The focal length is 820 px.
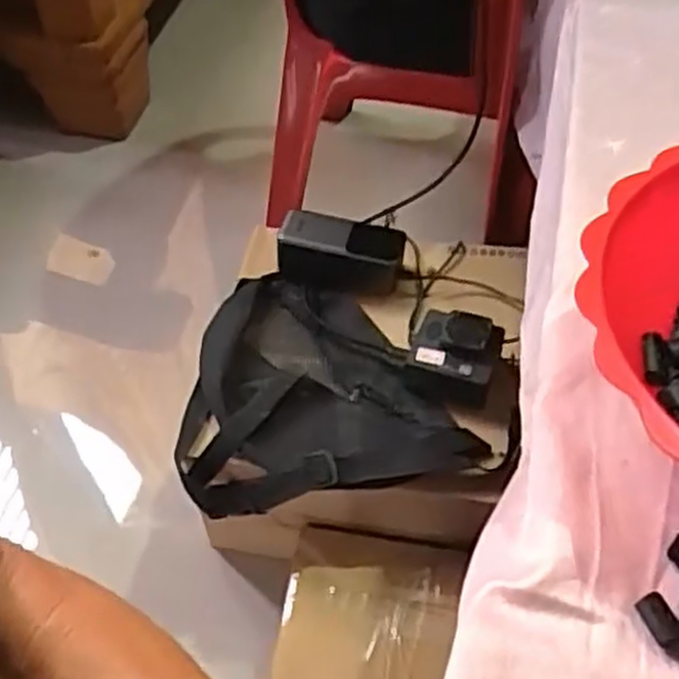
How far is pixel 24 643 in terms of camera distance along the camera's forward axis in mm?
313

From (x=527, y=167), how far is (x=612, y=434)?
21.92 inches

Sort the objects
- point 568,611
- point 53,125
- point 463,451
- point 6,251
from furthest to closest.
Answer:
point 6,251 > point 53,125 > point 463,451 > point 568,611

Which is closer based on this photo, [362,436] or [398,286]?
[362,436]

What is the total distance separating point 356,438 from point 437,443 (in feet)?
0.245

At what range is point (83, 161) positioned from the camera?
1373 mm

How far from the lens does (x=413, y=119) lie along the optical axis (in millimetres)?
1430

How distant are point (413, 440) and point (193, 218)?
0.859m

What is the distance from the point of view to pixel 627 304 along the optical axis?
0.424 meters

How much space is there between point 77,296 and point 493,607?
1.514 metres

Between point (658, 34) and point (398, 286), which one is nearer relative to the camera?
point (658, 34)

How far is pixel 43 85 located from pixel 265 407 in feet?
2.503

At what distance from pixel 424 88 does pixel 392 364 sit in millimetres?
356

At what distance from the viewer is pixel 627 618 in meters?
0.347

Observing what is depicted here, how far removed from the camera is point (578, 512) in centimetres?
37.7

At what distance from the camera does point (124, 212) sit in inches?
58.25

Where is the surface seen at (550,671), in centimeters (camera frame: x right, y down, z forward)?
(8.3, 13.1, 33.2)

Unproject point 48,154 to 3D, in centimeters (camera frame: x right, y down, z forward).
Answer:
(-48.8, -31.1, 134.3)

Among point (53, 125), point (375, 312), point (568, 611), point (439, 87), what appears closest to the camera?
point (568, 611)

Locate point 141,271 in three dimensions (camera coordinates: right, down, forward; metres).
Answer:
(-0.403, -0.138, 1.646)

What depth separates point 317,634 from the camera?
2.484 ft

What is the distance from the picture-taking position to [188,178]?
1.388 m

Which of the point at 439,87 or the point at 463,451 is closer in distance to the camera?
the point at 463,451
